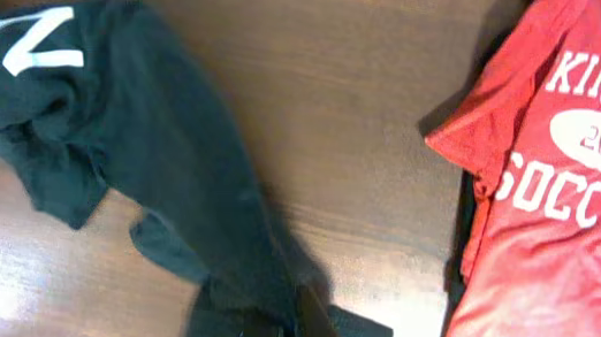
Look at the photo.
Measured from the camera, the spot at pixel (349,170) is 42.8 cm away.
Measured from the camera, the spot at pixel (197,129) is 38.5 cm away.
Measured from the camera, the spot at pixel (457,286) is 41.0 cm away.
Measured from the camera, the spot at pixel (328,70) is 43.1 cm away.
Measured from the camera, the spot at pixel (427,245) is 42.6 cm away.
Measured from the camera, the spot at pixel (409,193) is 42.7 cm away.
